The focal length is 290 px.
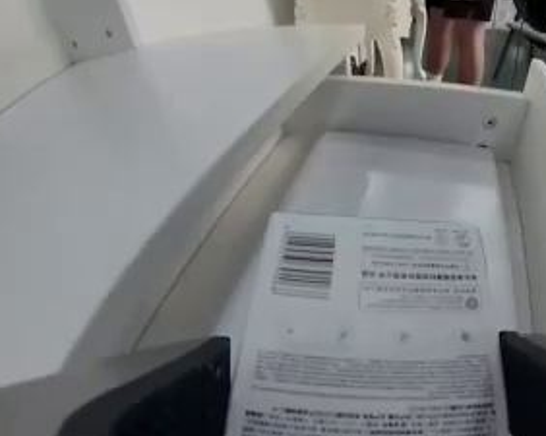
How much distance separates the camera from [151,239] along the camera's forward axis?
0.111 m

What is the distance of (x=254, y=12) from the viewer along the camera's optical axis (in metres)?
0.923

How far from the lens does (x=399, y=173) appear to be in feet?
0.834

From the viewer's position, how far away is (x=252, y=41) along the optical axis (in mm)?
278

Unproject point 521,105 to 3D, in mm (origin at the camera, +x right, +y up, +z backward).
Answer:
(230, 108, -198)

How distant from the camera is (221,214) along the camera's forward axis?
0.973 feet

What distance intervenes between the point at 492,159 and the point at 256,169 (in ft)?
0.841

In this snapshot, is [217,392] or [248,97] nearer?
[217,392]

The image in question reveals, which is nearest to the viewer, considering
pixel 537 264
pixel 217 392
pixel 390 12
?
pixel 217 392

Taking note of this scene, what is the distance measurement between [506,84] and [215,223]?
7.273 feet

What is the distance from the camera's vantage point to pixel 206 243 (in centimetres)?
27.6

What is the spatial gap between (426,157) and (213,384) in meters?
0.265

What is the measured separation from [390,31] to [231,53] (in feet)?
2.773

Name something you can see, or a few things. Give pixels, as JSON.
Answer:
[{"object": "printed packet", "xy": [384, 285]}]

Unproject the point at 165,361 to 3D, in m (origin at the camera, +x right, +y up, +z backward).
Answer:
(-0.034, -0.043, -0.087)

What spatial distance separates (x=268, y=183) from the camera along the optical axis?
0.309m

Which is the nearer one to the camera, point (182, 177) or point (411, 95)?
point (182, 177)

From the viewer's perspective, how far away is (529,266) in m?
0.164
